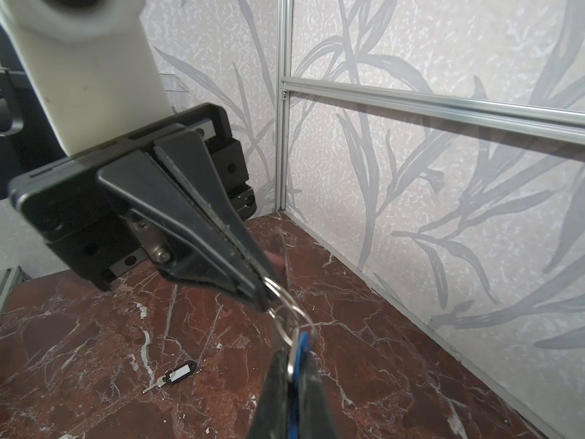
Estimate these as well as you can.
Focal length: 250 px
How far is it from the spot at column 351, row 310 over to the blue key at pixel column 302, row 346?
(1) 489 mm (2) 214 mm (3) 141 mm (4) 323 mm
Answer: 1
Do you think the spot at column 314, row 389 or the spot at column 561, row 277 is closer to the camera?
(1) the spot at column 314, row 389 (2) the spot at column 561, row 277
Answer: 1
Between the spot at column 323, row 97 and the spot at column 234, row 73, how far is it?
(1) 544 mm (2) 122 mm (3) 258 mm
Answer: 3
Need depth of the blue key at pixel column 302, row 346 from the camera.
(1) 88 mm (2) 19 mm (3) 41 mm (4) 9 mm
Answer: 1
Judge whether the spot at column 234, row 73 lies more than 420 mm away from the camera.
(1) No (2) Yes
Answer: 2
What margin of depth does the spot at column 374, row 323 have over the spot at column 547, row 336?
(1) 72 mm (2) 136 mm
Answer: 2
